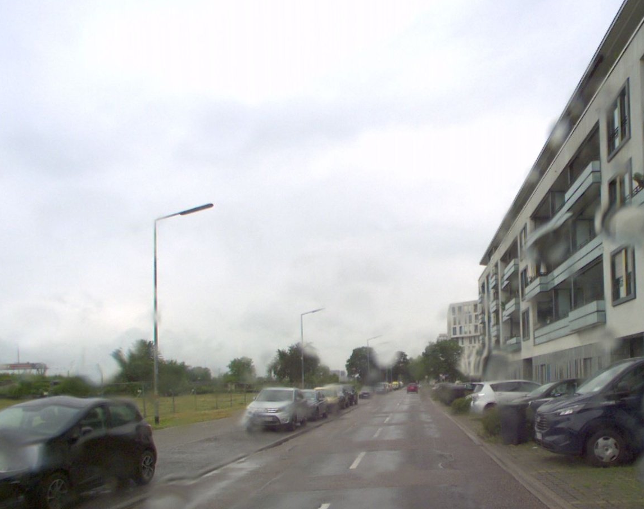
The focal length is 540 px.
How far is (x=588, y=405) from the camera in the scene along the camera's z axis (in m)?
8.71

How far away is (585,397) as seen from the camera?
883 cm

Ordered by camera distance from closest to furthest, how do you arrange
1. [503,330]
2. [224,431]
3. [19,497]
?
[19,497] < [224,431] < [503,330]

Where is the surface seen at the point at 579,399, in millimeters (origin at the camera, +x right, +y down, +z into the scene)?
(4594, 2476, 8909)

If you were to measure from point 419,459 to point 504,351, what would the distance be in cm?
5002

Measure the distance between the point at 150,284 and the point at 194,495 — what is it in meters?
15.5

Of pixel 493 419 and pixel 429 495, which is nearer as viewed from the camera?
pixel 429 495

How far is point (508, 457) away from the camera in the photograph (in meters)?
10.4

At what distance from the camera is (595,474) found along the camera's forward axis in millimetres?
7874

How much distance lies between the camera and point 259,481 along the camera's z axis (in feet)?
30.7

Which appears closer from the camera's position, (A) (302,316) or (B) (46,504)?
(B) (46,504)

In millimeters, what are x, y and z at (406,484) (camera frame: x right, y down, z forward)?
(1273, 3420, 7742)

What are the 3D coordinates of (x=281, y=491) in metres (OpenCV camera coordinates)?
(-0.64, 3.58, 8.08)

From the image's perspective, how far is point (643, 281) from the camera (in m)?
21.8

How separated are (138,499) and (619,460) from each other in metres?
7.94

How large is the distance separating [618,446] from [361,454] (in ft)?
18.8

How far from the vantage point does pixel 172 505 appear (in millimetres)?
7800

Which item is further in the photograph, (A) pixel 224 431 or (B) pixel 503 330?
(B) pixel 503 330

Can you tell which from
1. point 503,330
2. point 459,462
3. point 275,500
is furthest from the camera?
point 503,330

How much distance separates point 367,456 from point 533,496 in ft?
17.3

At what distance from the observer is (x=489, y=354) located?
67.7 metres

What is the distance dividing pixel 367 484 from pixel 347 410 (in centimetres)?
2917

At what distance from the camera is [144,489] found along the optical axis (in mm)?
9032
